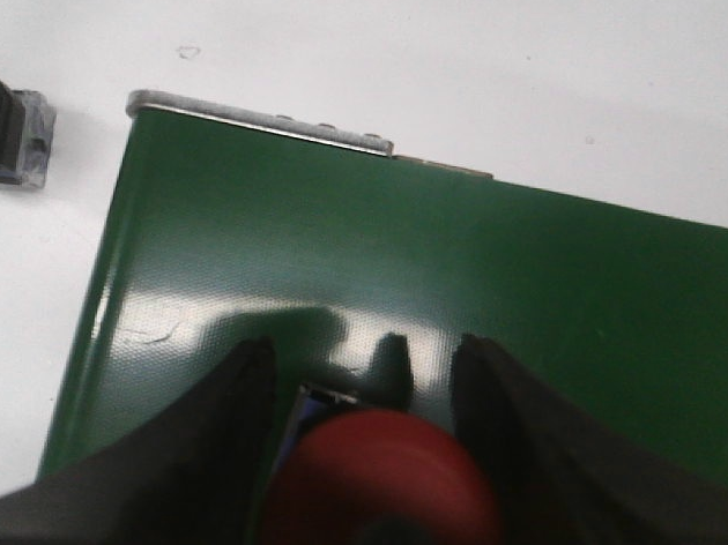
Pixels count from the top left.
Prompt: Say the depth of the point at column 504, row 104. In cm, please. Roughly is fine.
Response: 25 centimeters

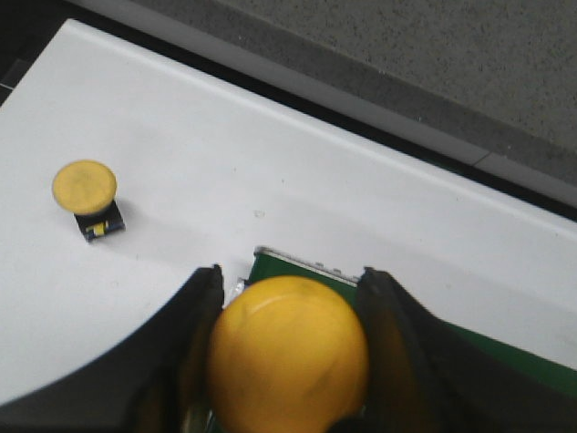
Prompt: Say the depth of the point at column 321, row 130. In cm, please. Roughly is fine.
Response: 43 centimeters

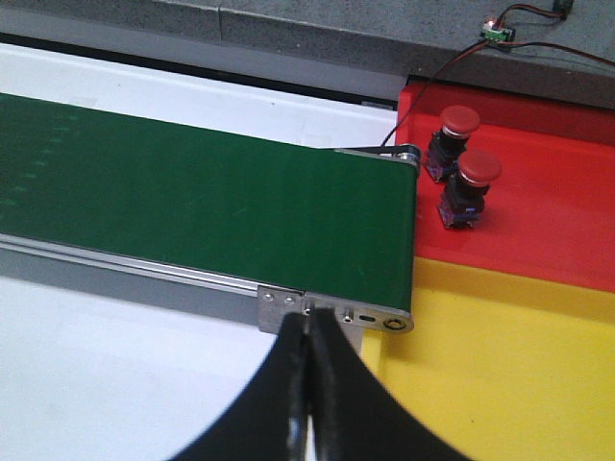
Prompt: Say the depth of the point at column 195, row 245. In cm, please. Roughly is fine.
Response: 36 centimeters

